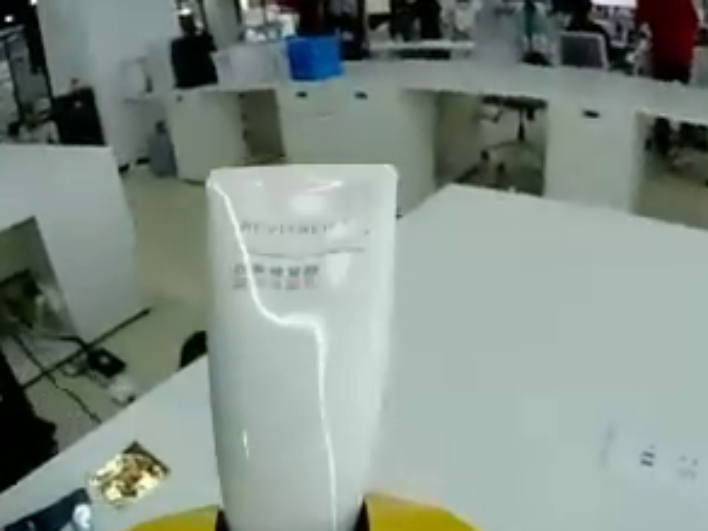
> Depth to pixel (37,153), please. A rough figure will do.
That's 212 centimeters.
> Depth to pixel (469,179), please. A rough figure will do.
That's 326 centimeters.
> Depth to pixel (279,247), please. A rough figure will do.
That's 10 centimeters.
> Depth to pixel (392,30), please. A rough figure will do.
That's 523 centimeters.
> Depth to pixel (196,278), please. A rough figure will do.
That's 235 centimeters.
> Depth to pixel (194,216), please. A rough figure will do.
That's 311 centimeters.
